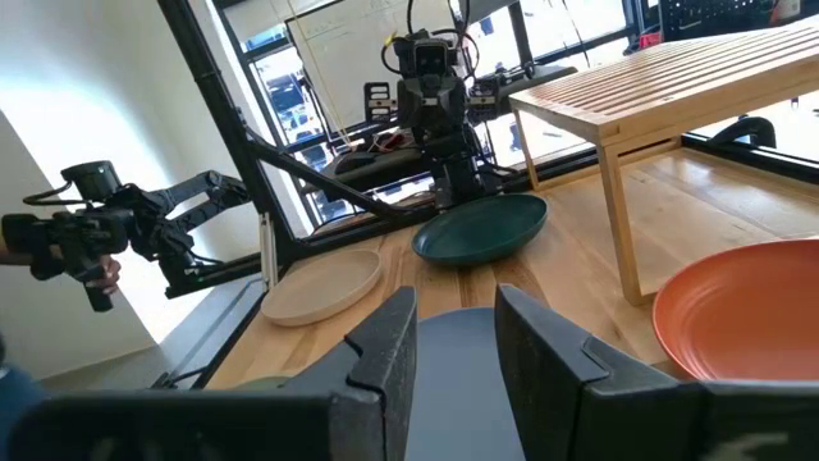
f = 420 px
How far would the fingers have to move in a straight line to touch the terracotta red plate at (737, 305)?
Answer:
31.6 cm
